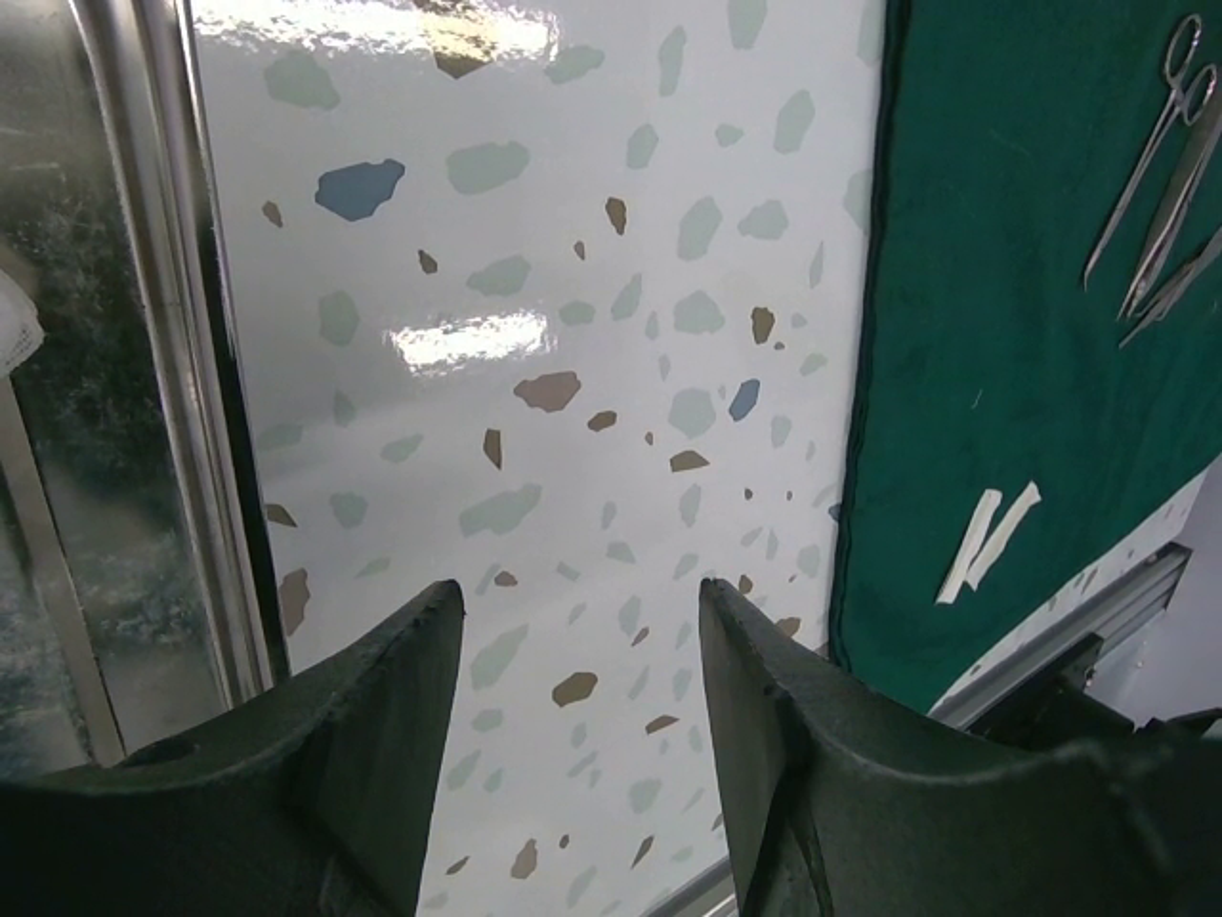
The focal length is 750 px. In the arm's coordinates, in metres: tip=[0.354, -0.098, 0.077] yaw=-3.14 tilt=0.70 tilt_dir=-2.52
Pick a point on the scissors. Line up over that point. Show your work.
Scissors: at (1186, 104)
Where the gripper would land: (447, 465)
Offset right in the image ≈ 0.397 m
Offset up in the image ≈ 0.091 m
Image right, in the arm's axes = (cos(yaw), sin(yaw)) = (cos(-3.14), sin(-3.14)) = (-1.000, -0.002)
Image up, in the arm's axes = (-sin(yaw), cos(yaw)) = (0.002, -1.000)
Move = offset right × image right + offset up × image up = 0.397 × (-1.000, -0.002) + 0.091 × (0.002, -1.000) = (-0.397, -0.092) m
Target = tip + move = (0.354, -0.098) + (-0.397, -0.092) = (-0.043, -0.190) m
Length of the move = √((-0.397)² + (-0.092)²) = 0.408 m
Lined up already (within 0.02 m)? 0.408 ≥ 0.02, so no
